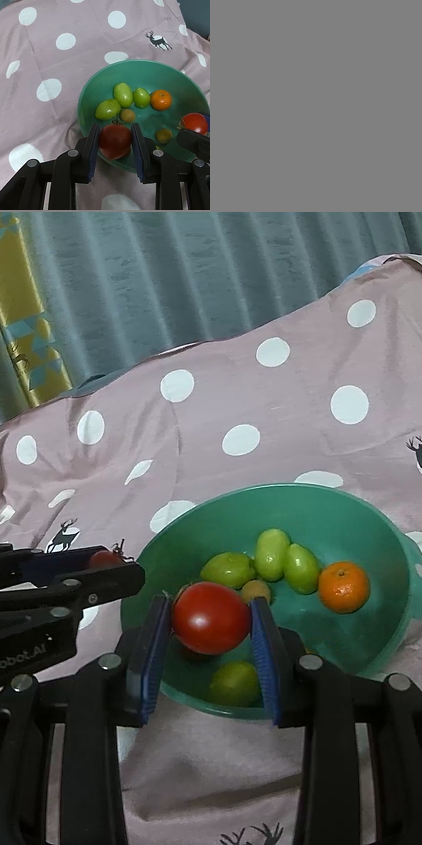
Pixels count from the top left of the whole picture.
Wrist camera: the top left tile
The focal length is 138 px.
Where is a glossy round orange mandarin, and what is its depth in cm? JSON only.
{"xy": [161, 100], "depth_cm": 25.3}
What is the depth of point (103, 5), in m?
0.44
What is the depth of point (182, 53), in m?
0.45
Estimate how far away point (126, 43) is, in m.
0.45
